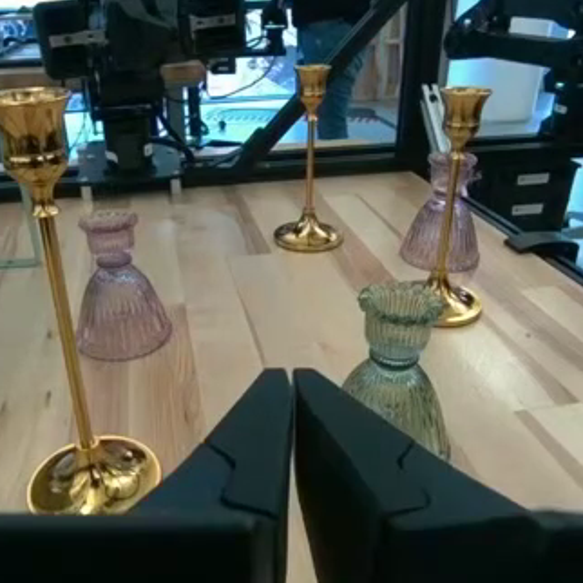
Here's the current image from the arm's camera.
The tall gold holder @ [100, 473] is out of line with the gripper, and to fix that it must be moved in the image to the right.
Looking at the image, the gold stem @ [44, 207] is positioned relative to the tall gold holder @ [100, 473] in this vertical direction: up.
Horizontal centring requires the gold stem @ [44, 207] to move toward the right.
